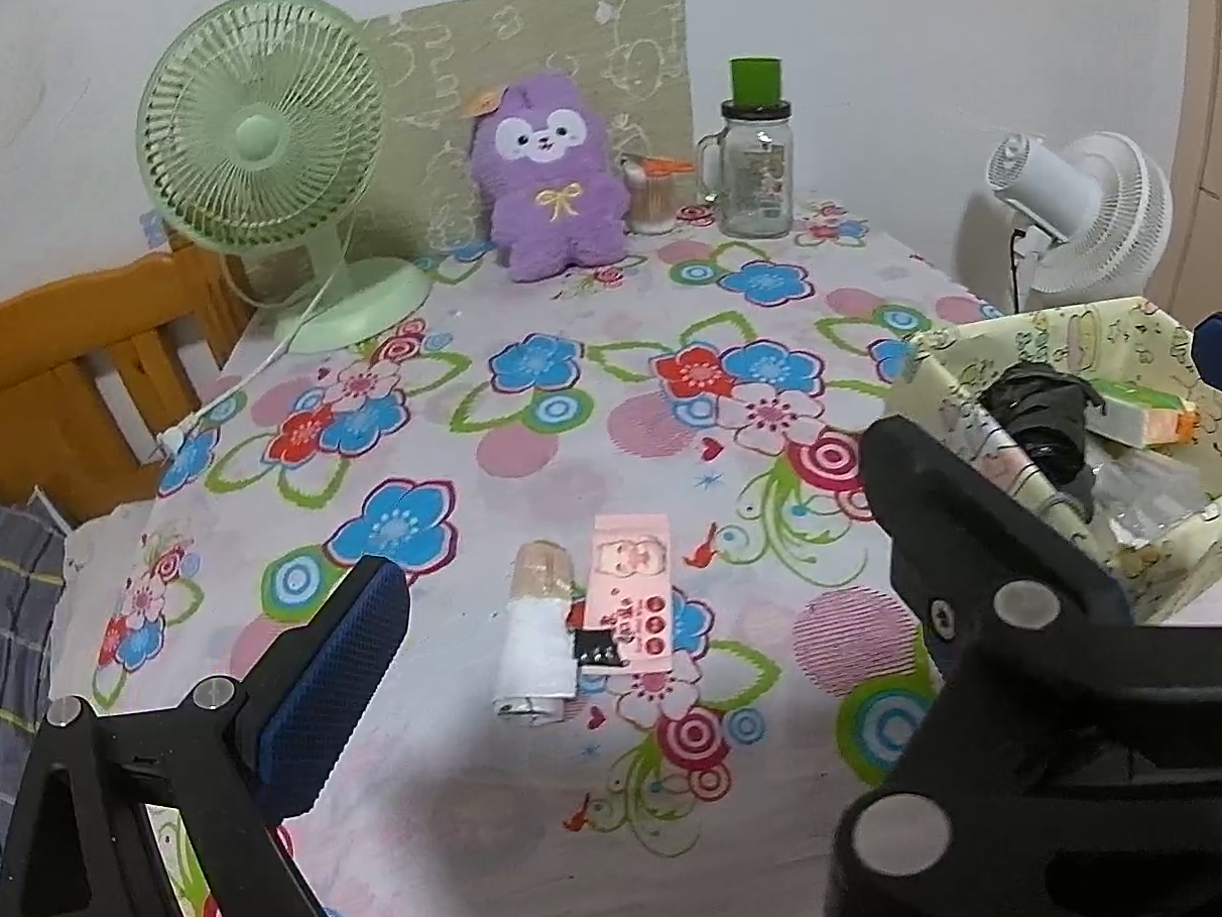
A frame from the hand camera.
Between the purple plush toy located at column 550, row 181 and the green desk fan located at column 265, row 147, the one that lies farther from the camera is the purple plush toy.
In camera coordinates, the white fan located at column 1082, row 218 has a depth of 0.689 m.
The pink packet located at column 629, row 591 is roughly 0.041 m across.
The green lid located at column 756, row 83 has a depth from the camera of 0.555 m.
